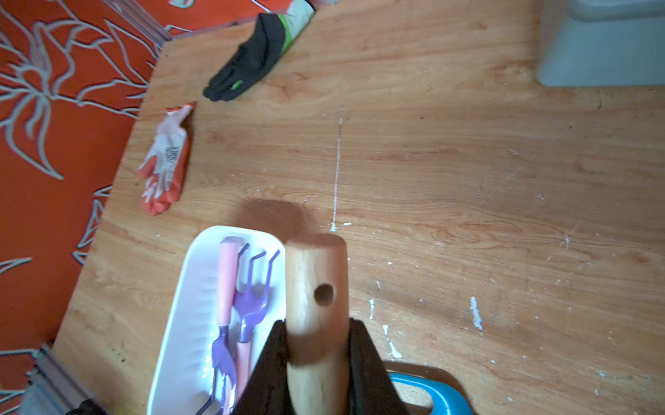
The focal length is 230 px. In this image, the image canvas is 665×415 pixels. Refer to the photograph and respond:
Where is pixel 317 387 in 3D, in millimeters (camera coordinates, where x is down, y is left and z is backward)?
(49, 2, -66)

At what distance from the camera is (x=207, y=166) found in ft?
1.414

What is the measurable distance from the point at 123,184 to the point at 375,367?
26.17 inches

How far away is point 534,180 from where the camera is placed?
0.238m

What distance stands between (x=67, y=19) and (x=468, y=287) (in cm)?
82.8

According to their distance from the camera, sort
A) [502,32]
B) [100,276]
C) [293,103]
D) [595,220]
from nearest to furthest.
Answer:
[595,220] < [502,32] < [293,103] < [100,276]

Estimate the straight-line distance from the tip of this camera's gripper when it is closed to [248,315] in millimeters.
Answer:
242

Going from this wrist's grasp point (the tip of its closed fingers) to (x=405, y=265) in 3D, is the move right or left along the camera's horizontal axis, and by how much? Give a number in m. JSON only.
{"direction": "right", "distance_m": 0.090}

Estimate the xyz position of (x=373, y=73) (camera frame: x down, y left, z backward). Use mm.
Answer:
(-177, -70, -342)

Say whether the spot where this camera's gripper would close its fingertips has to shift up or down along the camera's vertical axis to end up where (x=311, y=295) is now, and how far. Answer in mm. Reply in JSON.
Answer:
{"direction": "up", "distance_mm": 25}

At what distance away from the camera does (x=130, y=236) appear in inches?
18.51

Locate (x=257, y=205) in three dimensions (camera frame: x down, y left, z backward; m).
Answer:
(0.005, 0.106, -0.365)

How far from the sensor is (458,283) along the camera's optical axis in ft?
0.792

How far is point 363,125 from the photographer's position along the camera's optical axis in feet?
1.076

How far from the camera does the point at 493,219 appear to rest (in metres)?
0.243

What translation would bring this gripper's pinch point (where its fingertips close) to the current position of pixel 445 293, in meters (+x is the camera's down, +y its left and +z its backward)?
(0.038, -0.125, -0.149)

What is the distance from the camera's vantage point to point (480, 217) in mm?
248

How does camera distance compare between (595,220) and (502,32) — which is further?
(502,32)

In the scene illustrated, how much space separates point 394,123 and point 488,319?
0.230 meters

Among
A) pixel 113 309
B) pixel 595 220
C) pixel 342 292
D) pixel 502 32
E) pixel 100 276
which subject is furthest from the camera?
pixel 100 276

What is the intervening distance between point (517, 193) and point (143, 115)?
735 millimetres

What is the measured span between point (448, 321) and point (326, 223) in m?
0.170

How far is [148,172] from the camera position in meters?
0.478

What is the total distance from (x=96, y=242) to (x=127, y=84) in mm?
358

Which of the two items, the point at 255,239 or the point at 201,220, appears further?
the point at 201,220

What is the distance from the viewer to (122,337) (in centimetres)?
41.2
